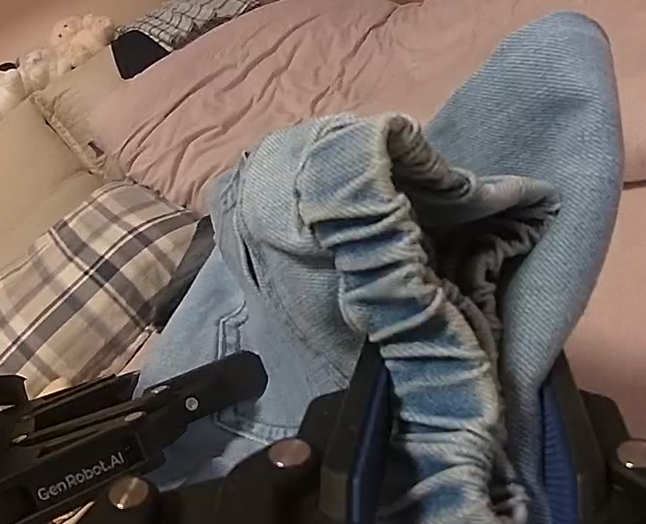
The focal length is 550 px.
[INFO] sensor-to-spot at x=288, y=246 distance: 11 centimeters
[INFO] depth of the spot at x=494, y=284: 11 centimeters
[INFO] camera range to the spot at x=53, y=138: 113 centimeters
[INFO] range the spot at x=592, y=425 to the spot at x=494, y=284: 4 centimeters
